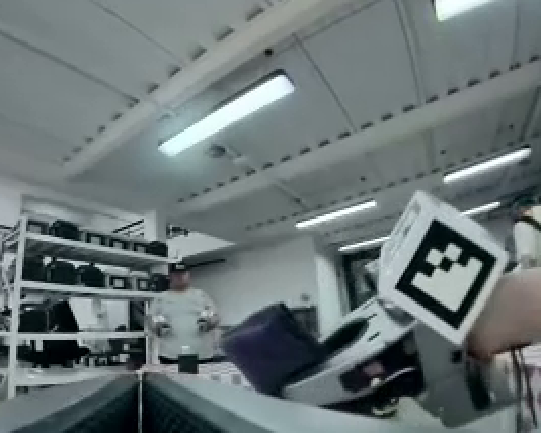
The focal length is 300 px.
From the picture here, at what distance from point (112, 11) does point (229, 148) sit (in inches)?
62.17

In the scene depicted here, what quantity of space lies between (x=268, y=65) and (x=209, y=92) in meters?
0.525

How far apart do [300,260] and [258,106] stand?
4.465 metres

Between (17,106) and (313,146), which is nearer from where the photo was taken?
(17,106)

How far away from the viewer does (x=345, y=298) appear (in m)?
7.099

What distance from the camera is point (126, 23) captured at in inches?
63.44

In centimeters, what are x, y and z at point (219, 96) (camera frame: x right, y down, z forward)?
(-38.2, -103.6, 254.9)

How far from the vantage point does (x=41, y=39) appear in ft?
4.734

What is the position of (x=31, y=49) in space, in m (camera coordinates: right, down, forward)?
(-1.505, -1.209, 1.484)

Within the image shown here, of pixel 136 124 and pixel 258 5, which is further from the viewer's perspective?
pixel 136 124

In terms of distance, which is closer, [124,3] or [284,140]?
[124,3]

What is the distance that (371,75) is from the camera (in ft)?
8.914

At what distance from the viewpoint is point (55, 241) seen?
2169mm

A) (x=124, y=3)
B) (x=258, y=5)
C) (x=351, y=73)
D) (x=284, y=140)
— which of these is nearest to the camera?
(x=124, y=3)

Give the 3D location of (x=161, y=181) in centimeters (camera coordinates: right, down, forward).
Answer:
(-137.7, -47.2, 378.1)

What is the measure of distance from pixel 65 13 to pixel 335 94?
7.579ft

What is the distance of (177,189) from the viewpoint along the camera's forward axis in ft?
13.440

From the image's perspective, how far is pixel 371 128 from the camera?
350.6cm

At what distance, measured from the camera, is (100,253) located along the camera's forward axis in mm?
2753

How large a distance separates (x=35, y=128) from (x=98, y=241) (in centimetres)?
132.4

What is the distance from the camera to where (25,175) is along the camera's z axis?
2457mm

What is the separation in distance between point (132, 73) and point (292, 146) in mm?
2033

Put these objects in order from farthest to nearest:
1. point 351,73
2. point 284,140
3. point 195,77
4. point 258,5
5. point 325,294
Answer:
point 325,294 → point 284,140 → point 351,73 → point 195,77 → point 258,5
